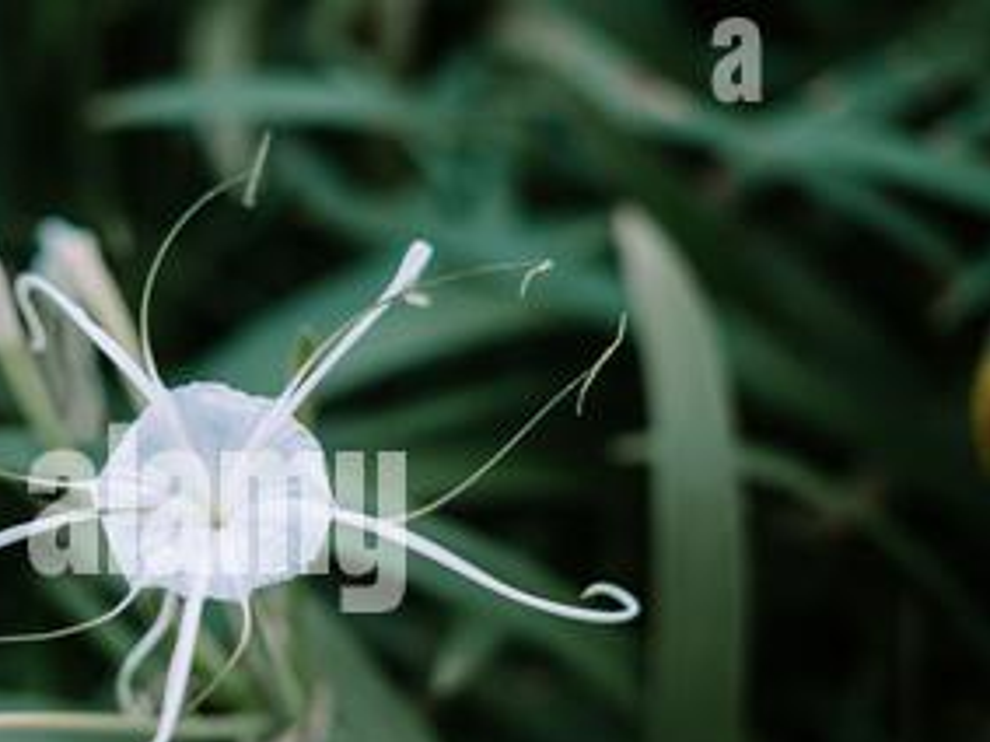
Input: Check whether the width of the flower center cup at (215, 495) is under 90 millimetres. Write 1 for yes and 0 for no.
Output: 1
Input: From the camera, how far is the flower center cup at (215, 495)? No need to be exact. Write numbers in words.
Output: Five hundred forty-one millimetres.
